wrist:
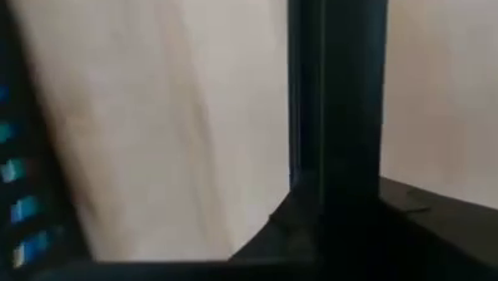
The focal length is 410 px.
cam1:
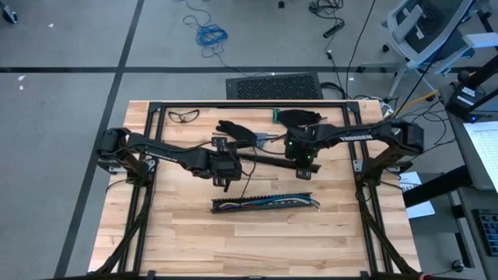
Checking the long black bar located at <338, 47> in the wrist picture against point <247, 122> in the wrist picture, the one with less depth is the long black bar located at <338, 47> in the wrist picture.
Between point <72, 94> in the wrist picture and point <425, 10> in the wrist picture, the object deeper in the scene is point <72, 94> in the wrist picture.
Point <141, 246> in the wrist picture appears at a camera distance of 17.7 cm.
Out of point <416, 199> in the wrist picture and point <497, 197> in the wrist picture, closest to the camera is point <416, 199> in the wrist picture.
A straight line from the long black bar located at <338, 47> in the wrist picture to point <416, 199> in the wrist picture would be 3.0 cm long.
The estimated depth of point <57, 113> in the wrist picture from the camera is 17.3 cm.
